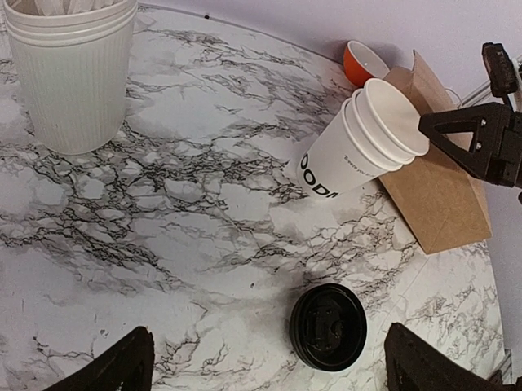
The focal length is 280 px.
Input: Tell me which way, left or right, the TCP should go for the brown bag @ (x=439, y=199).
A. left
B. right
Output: B
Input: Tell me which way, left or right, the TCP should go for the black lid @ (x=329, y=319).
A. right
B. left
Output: A
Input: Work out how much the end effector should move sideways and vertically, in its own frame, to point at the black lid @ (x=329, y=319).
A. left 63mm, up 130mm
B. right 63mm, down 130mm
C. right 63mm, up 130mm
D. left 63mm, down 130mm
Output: B
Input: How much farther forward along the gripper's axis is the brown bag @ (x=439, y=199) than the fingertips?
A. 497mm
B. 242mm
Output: B
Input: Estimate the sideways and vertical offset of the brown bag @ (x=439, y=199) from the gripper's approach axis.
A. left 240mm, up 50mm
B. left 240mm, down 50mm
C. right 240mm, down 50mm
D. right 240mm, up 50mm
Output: C
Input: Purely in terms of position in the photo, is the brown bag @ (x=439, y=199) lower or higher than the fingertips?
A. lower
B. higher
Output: B
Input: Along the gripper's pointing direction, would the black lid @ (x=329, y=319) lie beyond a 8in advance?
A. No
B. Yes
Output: A
